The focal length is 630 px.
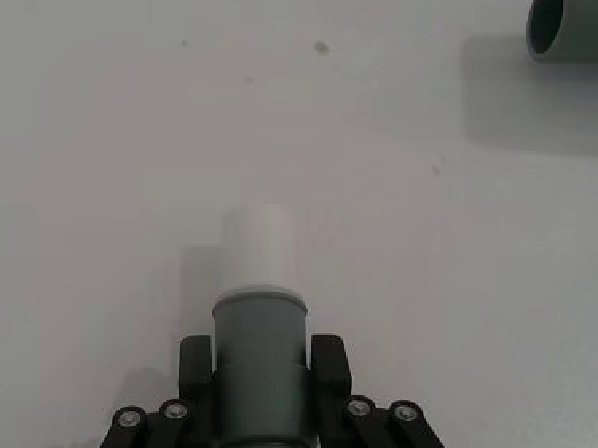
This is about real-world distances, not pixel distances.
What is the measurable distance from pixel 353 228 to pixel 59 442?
0.097m

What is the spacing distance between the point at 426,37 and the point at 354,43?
0.092ft

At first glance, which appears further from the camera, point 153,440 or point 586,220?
point 586,220

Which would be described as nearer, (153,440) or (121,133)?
(153,440)

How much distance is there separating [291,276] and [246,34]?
94 millimetres

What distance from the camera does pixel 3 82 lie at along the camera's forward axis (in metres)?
0.193

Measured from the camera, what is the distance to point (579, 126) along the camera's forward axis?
0.227 m

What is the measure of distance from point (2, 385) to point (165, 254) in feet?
0.180

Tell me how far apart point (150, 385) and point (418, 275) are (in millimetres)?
79

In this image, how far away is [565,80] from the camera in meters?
0.238

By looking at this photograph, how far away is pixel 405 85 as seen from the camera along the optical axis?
21.7 centimetres

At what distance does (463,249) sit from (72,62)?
134mm

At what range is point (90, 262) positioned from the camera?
6.63 inches

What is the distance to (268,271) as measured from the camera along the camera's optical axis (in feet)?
0.529

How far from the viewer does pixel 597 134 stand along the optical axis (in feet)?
0.743

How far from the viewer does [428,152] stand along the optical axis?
0.204 m

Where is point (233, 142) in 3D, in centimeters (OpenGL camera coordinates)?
(-2.0, 2.4, -19.2)

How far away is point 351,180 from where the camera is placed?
19.1cm

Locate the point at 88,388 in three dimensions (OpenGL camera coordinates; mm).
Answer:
(-53, -41, -152)

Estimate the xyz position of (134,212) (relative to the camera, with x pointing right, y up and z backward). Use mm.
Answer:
(-47, 3, -178)
